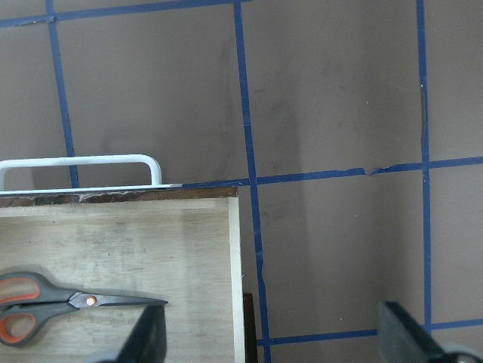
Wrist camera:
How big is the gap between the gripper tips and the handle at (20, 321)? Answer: 342 mm.
